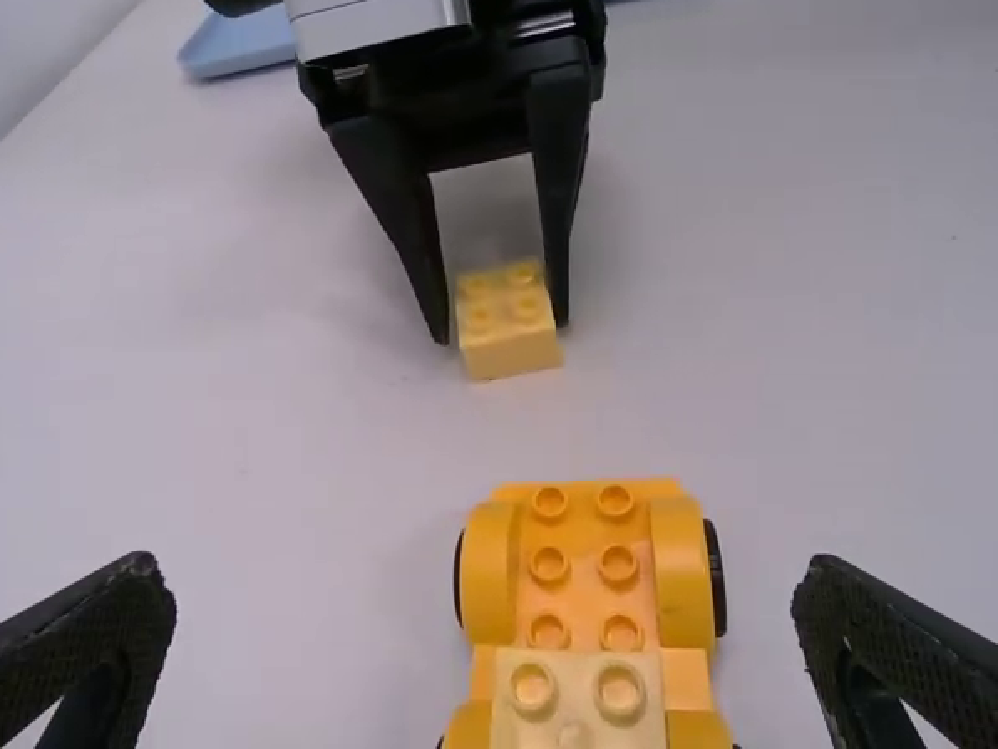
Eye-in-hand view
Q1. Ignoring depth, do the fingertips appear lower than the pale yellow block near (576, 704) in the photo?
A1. No

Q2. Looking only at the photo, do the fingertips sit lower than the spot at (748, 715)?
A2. No

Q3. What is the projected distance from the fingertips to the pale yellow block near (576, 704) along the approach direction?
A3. About 1.0cm

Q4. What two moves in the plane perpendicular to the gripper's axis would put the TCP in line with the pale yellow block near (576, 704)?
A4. Right: 1.8cm, then down: 4.0cm

